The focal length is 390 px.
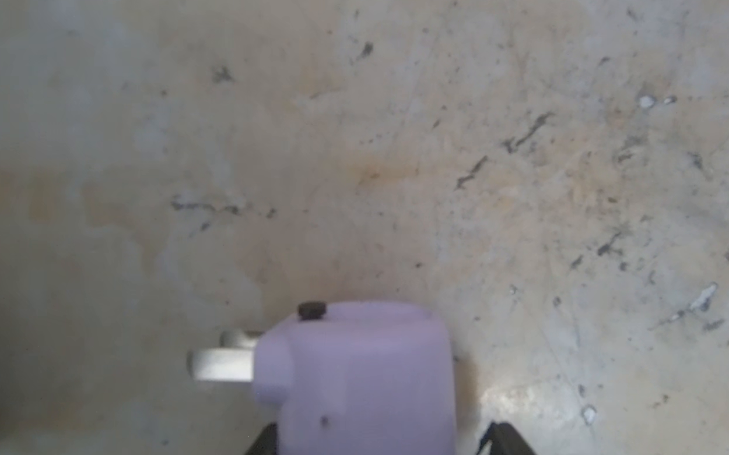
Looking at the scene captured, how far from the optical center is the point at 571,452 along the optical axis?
104 mm

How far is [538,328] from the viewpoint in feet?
0.33

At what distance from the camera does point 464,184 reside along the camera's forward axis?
0.10 m

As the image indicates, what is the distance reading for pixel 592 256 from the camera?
0.326 feet

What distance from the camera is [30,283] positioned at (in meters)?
0.09

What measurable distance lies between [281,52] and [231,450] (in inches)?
3.60

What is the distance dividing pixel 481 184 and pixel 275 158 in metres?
0.05

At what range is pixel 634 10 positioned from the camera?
0.306 feet

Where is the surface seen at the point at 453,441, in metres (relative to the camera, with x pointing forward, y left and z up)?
(0.081, -0.018, -0.041)

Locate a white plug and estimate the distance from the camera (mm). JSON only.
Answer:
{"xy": [223, 365], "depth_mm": 96}

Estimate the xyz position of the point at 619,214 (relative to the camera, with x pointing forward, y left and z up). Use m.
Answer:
(0.099, -0.066, 0.003)

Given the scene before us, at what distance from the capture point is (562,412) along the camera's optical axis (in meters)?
0.10

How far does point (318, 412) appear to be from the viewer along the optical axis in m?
0.07

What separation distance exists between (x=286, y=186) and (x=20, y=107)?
0.202 ft

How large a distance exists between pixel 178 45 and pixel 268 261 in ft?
0.17
